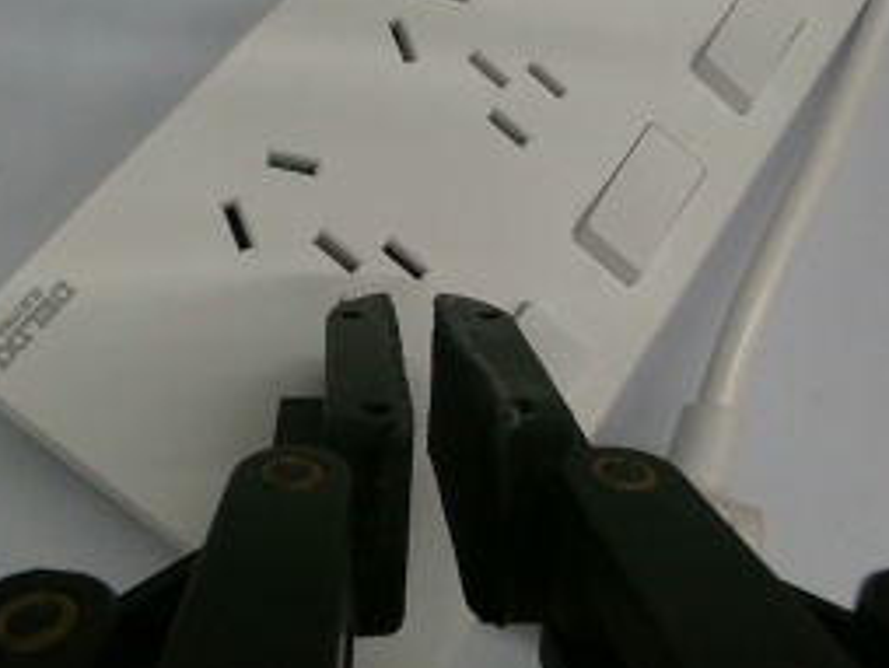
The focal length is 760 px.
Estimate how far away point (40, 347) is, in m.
0.106
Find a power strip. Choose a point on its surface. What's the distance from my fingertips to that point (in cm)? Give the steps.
Where the fingertips would meet: at (428, 367), depth: about 11.2 cm
Power strip: at (491, 117), depth: about 13.0 cm
Ahead = object depth - fingertip depth = 13.0 - 11.2 = 1.8 cm
Right of the fingertips: about 1.2 cm
Down from the fingertips: about -4.2 cm
Straight-line distance = sqrt(ahead^2 + right^2 + down^2) = sqrt(1.8^2 + 1.2^2 + (-4.2)^2) = 4.7 cm
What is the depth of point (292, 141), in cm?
12.1
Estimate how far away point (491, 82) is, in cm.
13.1
